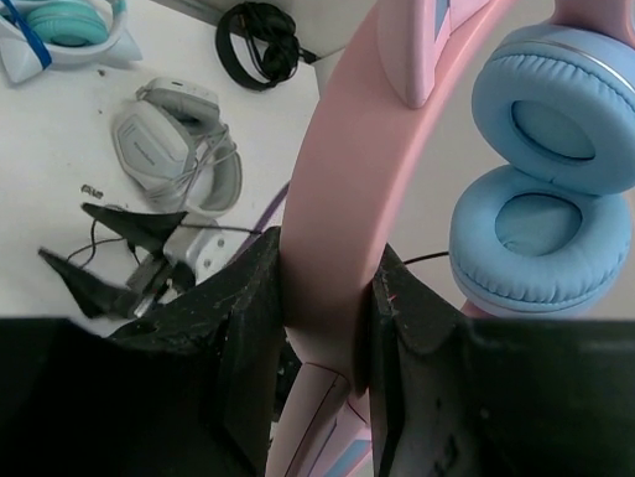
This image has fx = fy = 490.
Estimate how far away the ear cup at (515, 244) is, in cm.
21.2
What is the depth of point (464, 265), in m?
0.23
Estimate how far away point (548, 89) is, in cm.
18.7
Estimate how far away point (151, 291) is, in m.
0.41
